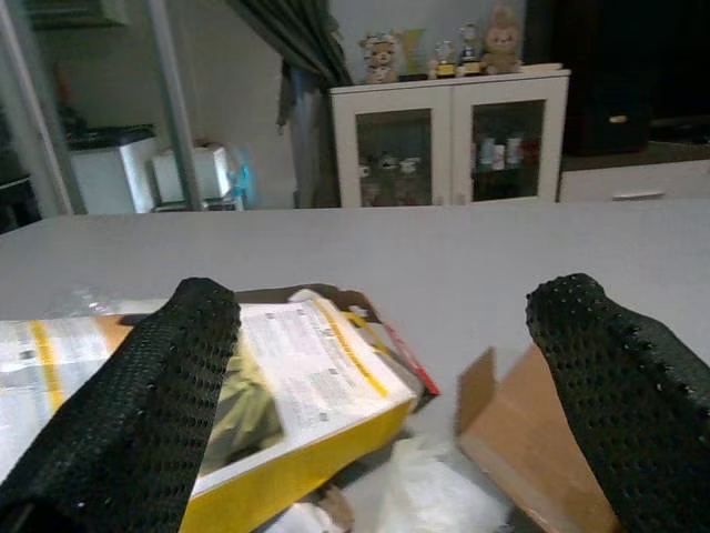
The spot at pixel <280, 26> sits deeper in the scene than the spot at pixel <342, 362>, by 120.7 centimeters.
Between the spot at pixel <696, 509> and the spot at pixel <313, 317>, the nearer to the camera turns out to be the spot at pixel <696, 509>.
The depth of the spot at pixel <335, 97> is 122.9 centimeters.
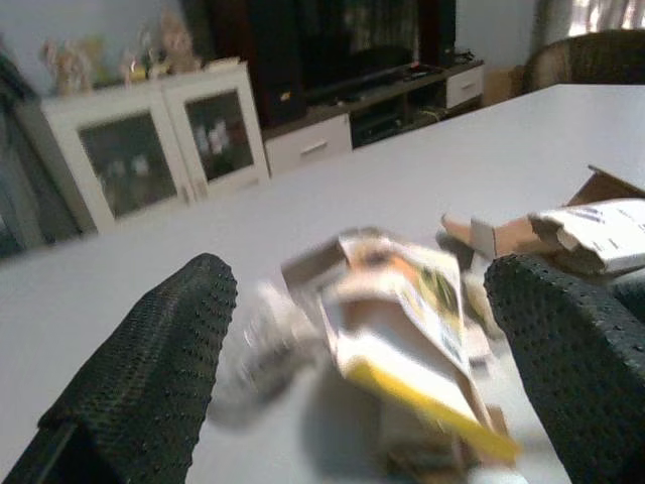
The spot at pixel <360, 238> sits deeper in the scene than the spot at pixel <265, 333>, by 9.9 centimeters.
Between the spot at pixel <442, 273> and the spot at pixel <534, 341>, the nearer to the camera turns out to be the spot at pixel <534, 341>.
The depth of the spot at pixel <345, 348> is 20.0 centimeters.
